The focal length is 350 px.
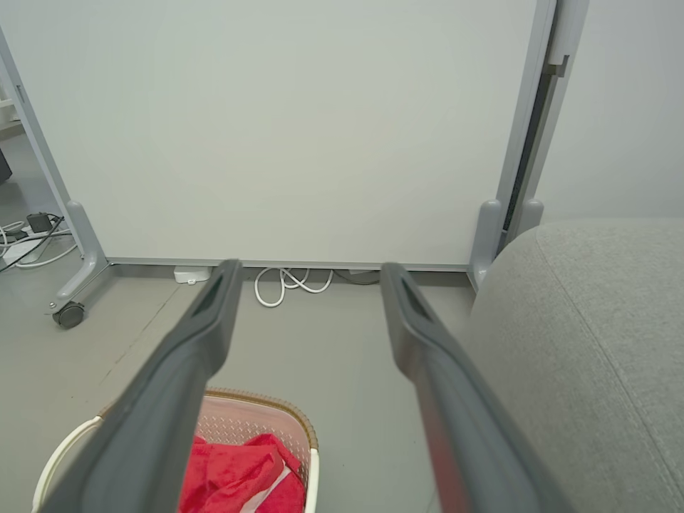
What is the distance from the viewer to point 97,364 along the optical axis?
26.80 inches

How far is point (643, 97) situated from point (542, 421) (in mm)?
606

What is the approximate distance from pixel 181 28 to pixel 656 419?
779 mm

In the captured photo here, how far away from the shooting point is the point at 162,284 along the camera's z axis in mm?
898

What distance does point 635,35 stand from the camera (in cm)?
54.8

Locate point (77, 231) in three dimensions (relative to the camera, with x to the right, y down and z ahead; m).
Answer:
(-0.667, -0.064, 0.815)

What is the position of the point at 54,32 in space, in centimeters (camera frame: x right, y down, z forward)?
(-53.6, -42.0, 58.1)

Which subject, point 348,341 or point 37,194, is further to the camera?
point 37,194

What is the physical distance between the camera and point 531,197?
2.360ft

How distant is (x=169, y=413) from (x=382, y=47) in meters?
0.652

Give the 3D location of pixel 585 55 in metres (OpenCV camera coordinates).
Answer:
(0.393, -0.326, 0.572)

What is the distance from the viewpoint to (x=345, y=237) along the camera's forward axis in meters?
0.796

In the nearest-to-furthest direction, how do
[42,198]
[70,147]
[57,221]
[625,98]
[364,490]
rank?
[364,490], [625,98], [70,147], [57,221], [42,198]

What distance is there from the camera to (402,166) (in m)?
0.695

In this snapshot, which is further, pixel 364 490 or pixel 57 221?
pixel 57 221

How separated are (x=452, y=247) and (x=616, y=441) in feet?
1.903

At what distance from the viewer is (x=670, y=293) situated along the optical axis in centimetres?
29.8

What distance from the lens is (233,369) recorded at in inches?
26.47

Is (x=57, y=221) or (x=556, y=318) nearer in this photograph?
(x=556, y=318)

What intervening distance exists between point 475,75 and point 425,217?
27.9cm

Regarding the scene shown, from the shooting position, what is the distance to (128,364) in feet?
2.238

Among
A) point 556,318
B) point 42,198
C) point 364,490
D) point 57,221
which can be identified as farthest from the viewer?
point 42,198

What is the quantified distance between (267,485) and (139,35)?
74.3cm
